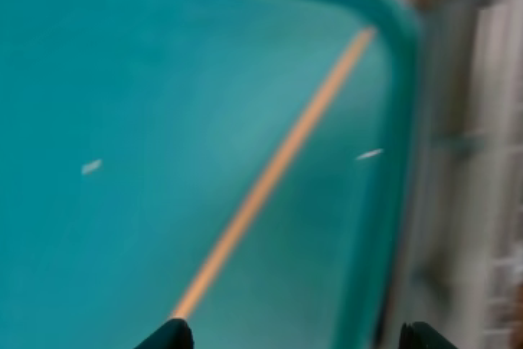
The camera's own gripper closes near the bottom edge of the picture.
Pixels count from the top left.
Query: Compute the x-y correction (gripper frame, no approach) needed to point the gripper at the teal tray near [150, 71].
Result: left 2.8 in and up 0.9 in
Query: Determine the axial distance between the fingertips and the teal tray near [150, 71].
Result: 6.0 in
